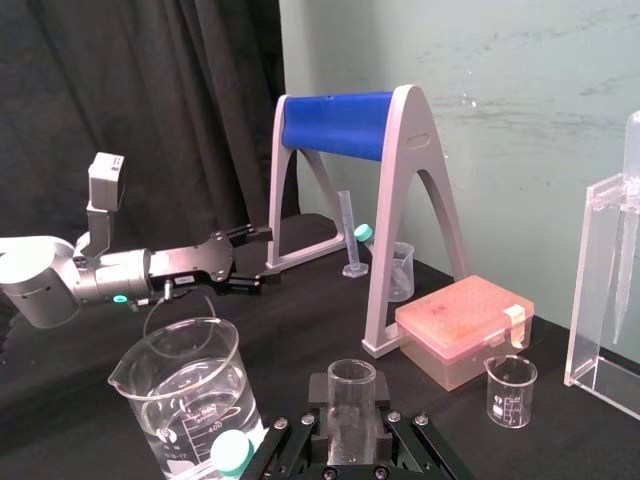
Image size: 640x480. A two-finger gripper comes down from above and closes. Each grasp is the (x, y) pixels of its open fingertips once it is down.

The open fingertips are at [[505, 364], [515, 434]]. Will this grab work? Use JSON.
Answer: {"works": true}

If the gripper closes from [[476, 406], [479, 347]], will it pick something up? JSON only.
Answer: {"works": false, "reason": "slips"}

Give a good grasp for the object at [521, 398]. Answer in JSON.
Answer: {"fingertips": [[471, 389], [548, 403]]}

